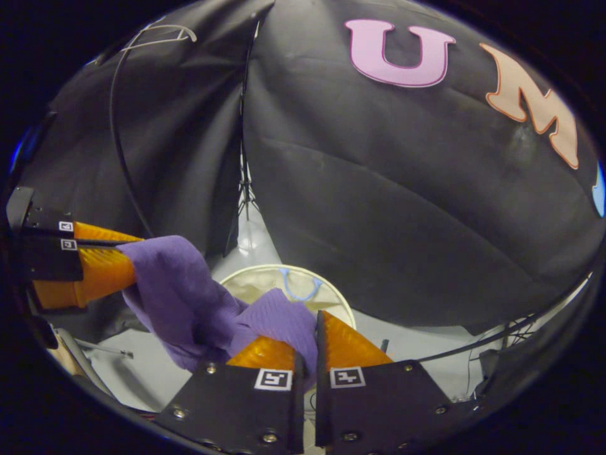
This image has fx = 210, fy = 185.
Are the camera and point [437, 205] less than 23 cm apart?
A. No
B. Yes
A.

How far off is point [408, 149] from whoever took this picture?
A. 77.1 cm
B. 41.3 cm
B.

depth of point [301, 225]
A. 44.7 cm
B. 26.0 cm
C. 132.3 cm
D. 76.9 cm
D.

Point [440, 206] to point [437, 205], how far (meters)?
0.011 m

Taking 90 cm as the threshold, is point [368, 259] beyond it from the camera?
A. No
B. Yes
A.

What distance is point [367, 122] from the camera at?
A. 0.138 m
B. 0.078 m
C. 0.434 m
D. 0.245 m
C.

